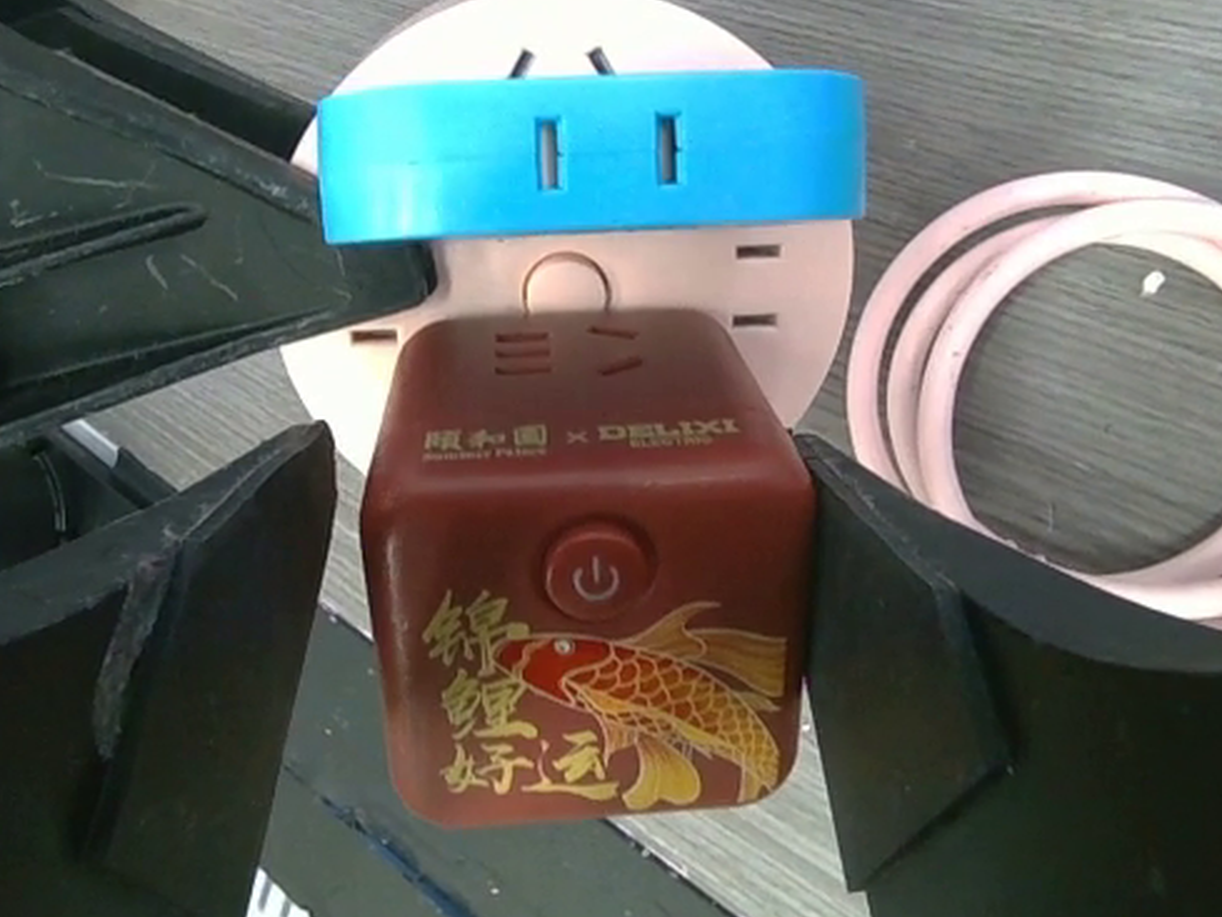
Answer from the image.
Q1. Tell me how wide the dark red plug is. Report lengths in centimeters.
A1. 5.1 cm

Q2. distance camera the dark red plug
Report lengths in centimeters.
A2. 11.0 cm

